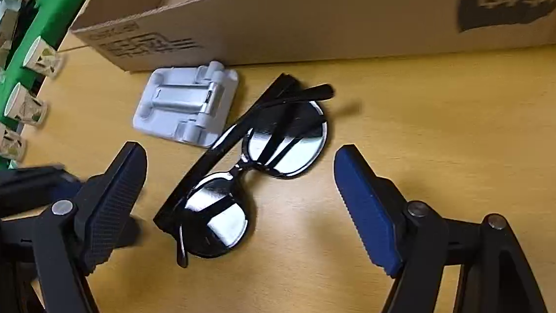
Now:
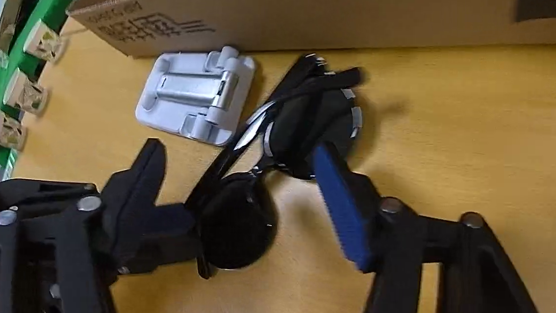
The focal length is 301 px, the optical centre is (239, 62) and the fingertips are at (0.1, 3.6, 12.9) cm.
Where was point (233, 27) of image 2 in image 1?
[219, 44]
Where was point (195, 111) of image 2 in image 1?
[186, 118]
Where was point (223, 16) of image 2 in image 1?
[210, 35]
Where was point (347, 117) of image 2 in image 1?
[320, 122]
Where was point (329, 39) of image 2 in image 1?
[303, 53]
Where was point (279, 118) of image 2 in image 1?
[259, 123]
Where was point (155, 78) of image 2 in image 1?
[151, 90]
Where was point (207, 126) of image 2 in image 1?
[196, 131]
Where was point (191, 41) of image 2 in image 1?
[182, 57]
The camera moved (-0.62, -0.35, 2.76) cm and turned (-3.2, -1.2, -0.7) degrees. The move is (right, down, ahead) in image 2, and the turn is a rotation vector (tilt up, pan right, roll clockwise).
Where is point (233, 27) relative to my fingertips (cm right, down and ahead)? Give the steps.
In image 1: (219, 44)
Lens distortion: small
With the camera's turn undone = (219, 44) rotated by (3.2, 1.2, 0.7) degrees = (226, 27)
Parallax in x = 226 - 233 = -7 px, too small to triangulate
Depth by eye ≈ 18.3 cm
Right of the camera = (x - centre x) · depth / focal length = (233 - 239) · 18.3 / 301 = -0.4 cm
Down from the camera = (y - centre y) · depth / focal length = (27 - 62) · 18.3 / 301 = -2.1 cm
From the fingertips = (right, down, depth) - fingertips = (-0.4, -2.1, 18.3) - (0.1, 3.6, 12.9) = (-0.5, -5.7, 5.4) cm
Between the fingers? no
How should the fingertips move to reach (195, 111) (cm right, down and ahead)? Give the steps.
In image 1: (186, 118)
Lens distortion: too large to triangulate
Depth by eye ≈ 20.8 cm
Right of the camera = (x - centre x) · depth / focal length = (195 - 239) · 20.8 / 301 = -3.0 cm
Down from the camera = (y - centre y) · depth / focal length = (111 - 62) · 20.8 / 301 = 3.4 cm
From the fingertips = (right, down, depth) - fingertips = (-3.0, 3.4, 20.8) - (0.1, 3.6, 12.9) = (-3.1, -0.2, 7.9) cm
Between the fingers? no
